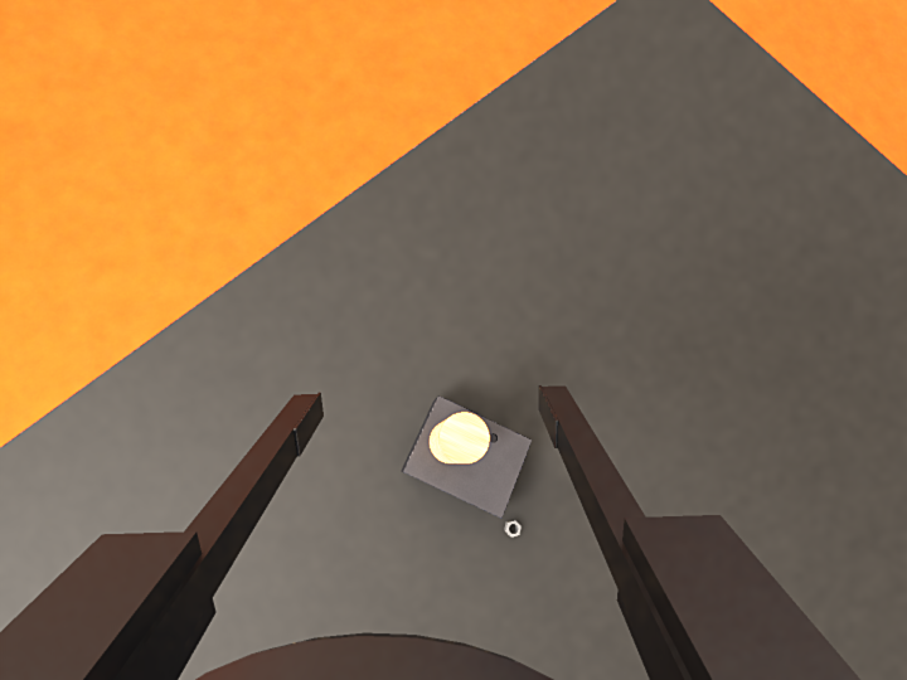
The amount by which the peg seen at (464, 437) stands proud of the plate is 2 inches.
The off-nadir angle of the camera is 17 degrees.
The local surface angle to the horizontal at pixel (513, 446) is 0 degrees.
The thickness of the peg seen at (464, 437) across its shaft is 1 inch.
